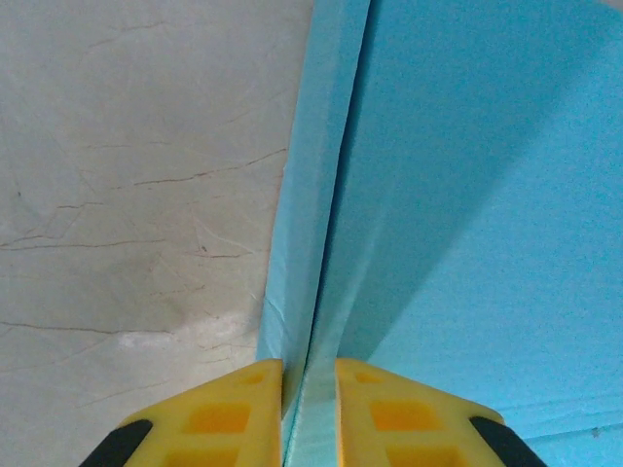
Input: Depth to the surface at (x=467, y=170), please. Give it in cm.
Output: About 11.4 centimeters.
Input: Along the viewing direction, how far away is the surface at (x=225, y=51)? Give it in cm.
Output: About 9.0 centimeters.
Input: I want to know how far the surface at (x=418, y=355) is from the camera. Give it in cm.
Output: About 12.6 centimeters.
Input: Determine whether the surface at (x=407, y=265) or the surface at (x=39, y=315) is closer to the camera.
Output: The surface at (x=39, y=315).
